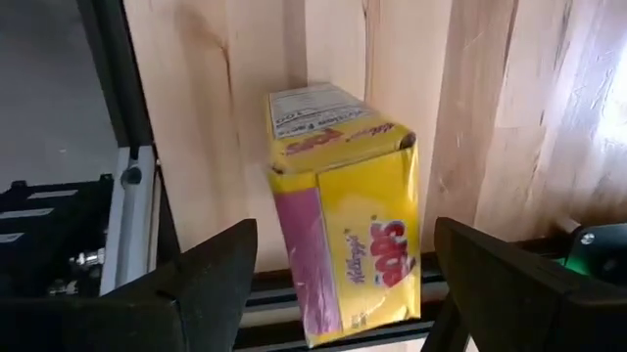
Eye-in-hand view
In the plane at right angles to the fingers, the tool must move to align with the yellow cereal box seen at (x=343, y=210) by 0.4 centimeters to the left and 1.5 centimeters up.
